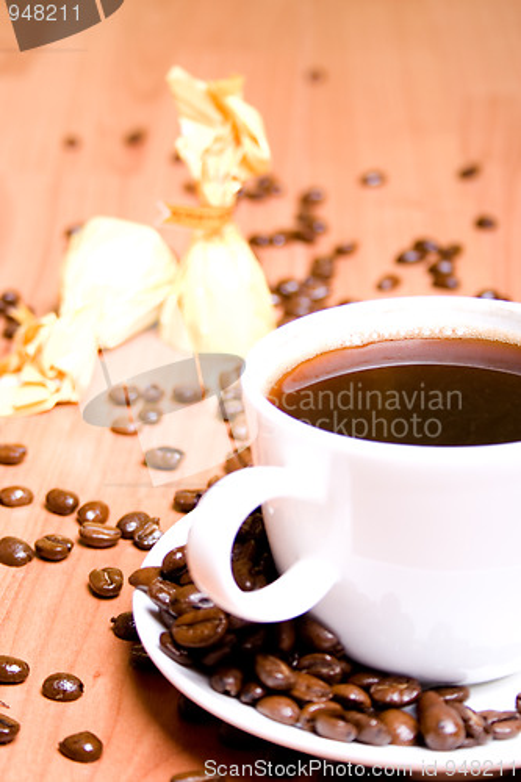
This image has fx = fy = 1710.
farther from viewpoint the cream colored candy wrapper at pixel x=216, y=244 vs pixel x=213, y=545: The cream colored candy wrapper at pixel x=216, y=244
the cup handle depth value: 0.333 meters
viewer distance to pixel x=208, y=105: 0.542 meters
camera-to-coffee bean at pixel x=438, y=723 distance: 0.336 meters
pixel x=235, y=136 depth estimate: 0.541 meters
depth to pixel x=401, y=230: 0.683 meters
